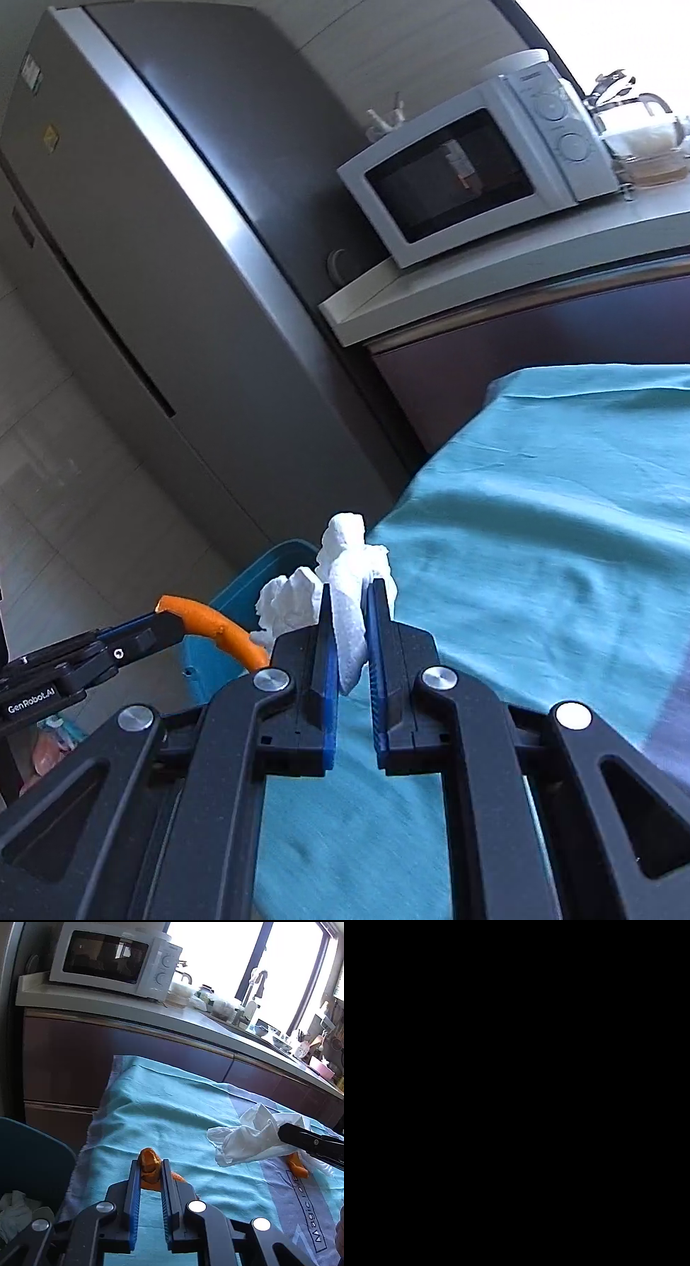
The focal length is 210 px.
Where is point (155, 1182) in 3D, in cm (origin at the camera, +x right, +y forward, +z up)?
(-0.9, 11.2, -5.0)

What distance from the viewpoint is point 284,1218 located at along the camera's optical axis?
224 mm

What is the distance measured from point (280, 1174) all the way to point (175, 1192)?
0.30 m

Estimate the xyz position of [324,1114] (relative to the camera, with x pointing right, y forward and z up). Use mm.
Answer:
(1201, 1335, -127)

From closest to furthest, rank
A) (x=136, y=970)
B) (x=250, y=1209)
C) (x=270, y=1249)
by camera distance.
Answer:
(x=270, y=1249) → (x=250, y=1209) → (x=136, y=970)

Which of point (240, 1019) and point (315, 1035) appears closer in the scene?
point (240, 1019)

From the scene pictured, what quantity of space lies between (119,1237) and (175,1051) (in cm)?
64.3

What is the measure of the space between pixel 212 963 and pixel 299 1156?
126.4cm

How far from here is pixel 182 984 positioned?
85.3cm

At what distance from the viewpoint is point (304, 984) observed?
56.63 inches

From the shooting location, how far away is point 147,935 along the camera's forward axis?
58.2 centimetres

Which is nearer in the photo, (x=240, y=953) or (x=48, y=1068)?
(x=48, y=1068)

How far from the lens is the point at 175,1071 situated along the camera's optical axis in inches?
18.05

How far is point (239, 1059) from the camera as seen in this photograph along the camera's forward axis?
2.544ft

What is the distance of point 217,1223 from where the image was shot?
0.07m

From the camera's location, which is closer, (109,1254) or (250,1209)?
(109,1254)

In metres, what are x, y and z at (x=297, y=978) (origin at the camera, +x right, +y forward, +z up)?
(1.116, 1.388, 1.023)

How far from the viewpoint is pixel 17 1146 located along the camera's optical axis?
0.825 feet

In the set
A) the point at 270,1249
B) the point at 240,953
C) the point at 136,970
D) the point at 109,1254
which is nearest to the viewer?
the point at 270,1249

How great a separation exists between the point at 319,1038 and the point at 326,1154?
188.6 centimetres

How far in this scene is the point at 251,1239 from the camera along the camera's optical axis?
61 millimetres

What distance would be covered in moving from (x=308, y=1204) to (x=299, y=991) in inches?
73.96

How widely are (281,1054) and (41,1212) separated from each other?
145.1cm
